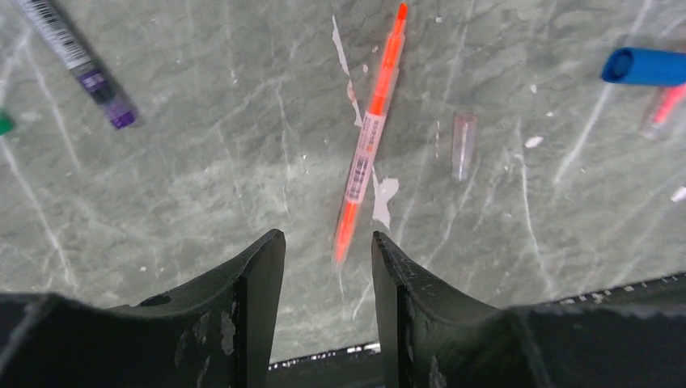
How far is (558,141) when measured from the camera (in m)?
0.181

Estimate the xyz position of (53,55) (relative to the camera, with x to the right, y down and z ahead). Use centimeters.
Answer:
(-12.2, -5.9, 14.6)

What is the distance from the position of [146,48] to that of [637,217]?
0.924 ft

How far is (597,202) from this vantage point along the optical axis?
204 millimetres

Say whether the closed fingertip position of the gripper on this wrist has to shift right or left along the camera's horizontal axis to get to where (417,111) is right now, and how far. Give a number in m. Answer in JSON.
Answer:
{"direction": "right", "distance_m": 0.042}

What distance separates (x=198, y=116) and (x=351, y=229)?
0.099 metres

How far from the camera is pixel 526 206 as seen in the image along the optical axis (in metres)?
0.202

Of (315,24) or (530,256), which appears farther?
(530,256)

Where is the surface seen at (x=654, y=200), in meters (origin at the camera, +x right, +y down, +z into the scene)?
(0.186, 0.002, 0.205)

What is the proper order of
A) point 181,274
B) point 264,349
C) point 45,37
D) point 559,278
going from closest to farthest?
1. point 264,349
2. point 45,37
3. point 181,274
4. point 559,278

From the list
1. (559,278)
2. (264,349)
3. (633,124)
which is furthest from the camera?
(559,278)

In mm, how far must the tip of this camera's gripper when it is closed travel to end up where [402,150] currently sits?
62

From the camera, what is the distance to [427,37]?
150 millimetres

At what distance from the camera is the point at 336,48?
15.1 centimetres

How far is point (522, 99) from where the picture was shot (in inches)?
6.60

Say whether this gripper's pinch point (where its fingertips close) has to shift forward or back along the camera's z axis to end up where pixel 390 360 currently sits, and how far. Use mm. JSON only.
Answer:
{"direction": "back", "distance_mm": 58}

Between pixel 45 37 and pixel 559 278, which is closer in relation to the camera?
pixel 45 37

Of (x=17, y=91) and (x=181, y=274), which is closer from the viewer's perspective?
(x=17, y=91)

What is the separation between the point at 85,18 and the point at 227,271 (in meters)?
0.124

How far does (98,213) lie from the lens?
0.618 ft

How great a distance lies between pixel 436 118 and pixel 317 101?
5.8 centimetres

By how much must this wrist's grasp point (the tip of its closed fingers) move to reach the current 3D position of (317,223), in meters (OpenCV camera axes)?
(-0.008, -0.002, 0.051)

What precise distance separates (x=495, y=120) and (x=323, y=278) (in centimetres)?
13.6

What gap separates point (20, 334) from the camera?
32 millimetres

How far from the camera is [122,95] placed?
0.511 feet

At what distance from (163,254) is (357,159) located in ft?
0.424

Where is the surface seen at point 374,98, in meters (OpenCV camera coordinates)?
(0.014, -0.044, 0.158)
